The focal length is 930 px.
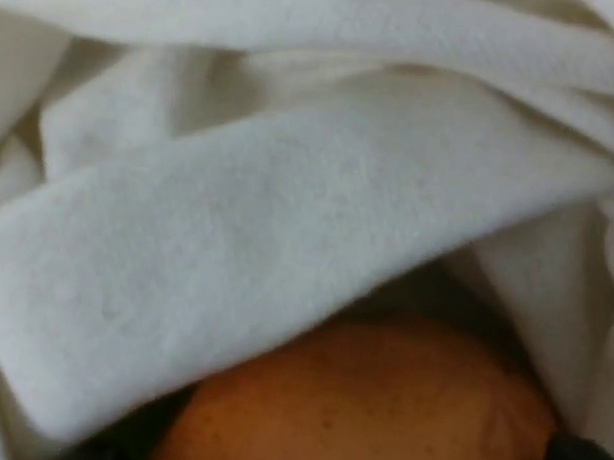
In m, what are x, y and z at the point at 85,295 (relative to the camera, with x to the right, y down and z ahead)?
(-0.024, 0.007, 0.101)

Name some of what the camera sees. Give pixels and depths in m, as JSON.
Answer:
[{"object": "tan-orange potato", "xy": [345, 396], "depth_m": 0.103}]

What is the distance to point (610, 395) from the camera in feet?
0.397

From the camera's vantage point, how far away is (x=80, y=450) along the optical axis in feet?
0.367

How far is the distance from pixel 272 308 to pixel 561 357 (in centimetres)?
4.3

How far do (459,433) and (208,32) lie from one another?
54 mm

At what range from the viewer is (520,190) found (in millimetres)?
106

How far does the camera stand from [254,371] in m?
0.106

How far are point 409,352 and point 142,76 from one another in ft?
0.149

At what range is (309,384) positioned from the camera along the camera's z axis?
0.340 feet

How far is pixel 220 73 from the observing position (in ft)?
0.372

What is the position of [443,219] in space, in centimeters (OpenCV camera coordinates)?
(1.5, -0.1, 10.3)

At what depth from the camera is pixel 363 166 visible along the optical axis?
0.102 m

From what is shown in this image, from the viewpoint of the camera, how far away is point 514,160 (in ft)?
0.353
